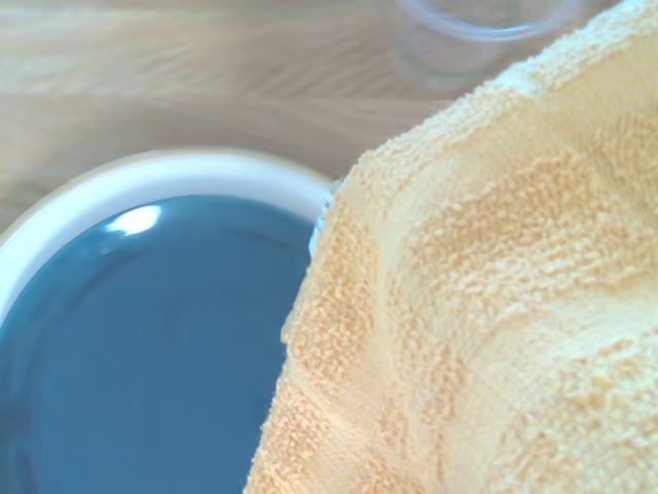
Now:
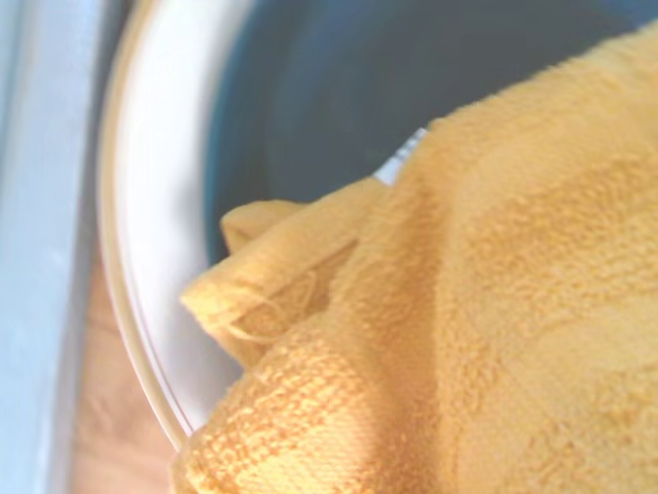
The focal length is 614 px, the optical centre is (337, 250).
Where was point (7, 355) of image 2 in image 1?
out of view
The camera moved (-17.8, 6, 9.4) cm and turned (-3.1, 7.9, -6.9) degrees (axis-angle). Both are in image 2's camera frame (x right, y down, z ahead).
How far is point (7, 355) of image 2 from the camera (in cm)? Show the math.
In image 1: out of view, so can't triangulate
Estimated depth ≈ 17.9 cm
